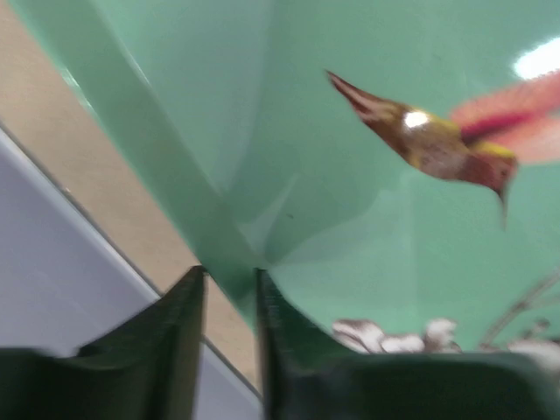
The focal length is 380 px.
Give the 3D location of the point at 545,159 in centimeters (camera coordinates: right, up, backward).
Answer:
(6.9, 1.3, -10.4)

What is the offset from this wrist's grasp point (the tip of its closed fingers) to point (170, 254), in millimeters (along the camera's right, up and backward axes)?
(-31, 5, -22)

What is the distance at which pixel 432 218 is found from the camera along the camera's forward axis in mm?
123

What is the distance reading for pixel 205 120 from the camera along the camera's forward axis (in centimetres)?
11.7

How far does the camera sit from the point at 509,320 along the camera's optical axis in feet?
0.467

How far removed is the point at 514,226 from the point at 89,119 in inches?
5.69

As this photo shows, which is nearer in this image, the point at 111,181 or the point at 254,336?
the point at 111,181

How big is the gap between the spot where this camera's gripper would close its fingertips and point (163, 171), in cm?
4.9

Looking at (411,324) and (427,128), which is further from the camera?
(411,324)

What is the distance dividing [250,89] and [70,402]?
89 millimetres

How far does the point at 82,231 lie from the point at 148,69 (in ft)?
0.426

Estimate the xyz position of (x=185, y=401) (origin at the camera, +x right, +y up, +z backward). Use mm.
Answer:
(-25, -50, -96)

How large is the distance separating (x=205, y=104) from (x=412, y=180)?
67mm

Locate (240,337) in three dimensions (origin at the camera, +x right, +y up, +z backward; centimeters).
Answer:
(-2.2, -6.8, -19.9)

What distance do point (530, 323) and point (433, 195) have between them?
0.219 ft

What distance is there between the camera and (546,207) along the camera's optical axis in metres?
0.112

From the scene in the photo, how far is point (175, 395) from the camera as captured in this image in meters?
0.083

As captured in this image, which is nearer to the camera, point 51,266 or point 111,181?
point 111,181

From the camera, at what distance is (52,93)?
126 millimetres

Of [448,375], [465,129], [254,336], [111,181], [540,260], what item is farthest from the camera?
[254,336]

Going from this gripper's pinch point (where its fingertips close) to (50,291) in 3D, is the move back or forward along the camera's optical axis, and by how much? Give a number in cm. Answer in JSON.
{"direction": "forward", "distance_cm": 5.0}

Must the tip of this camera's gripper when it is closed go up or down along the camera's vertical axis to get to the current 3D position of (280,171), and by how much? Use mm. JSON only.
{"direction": "up", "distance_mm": 38}

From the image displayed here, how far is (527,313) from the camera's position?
0.454ft

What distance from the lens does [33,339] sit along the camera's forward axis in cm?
18.7

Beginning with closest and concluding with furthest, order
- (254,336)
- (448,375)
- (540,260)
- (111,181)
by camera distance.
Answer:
(448,375) → (540,260) → (111,181) → (254,336)

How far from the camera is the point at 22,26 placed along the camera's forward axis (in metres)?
0.113

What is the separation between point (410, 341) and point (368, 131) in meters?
0.100
